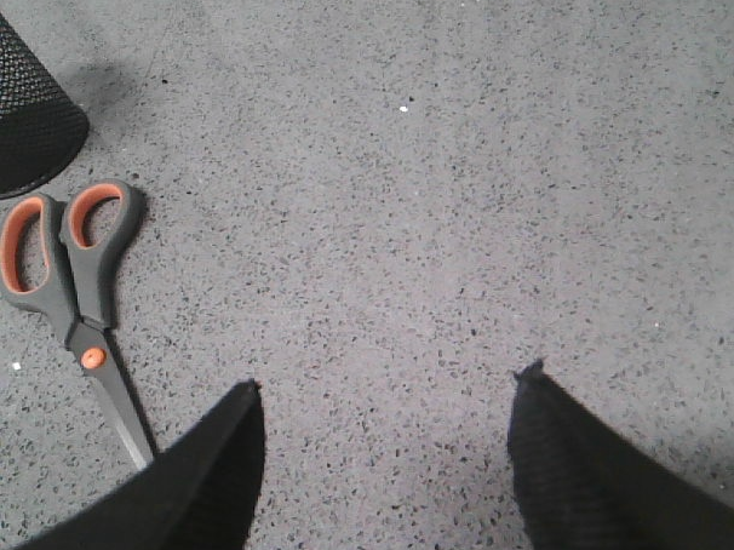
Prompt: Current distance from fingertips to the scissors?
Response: 0.235 metres.

